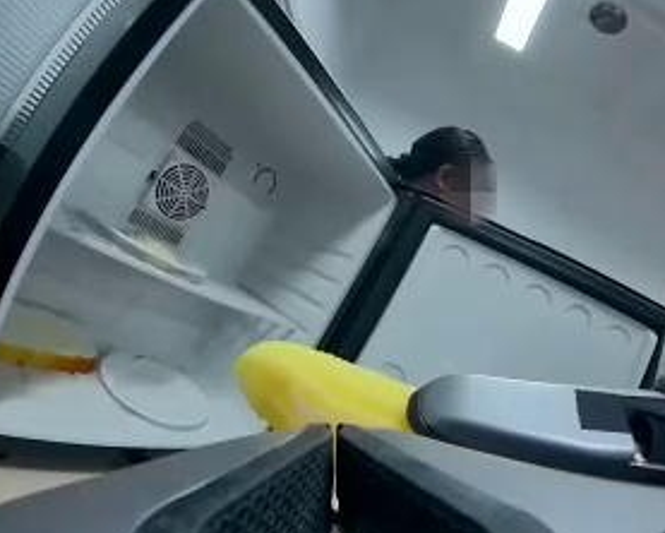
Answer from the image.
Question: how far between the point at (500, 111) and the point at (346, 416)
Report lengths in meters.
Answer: ~3.300 meters

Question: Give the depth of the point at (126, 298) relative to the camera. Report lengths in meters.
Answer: Roughly 0.480 meters.

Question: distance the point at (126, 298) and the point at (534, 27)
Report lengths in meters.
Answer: Roughly 2.357 meters.

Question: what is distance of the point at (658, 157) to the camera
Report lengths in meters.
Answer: 2.415 meters, roughly.

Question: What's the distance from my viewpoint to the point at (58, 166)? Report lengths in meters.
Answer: Close to 0.203 meters.

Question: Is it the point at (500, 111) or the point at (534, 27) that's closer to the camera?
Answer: The point at (534, 27) is closer to the camera.

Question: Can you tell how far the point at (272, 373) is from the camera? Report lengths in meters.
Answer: It's 0.147 meters away.

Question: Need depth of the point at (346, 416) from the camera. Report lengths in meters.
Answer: About 0.130 meters from the camera.

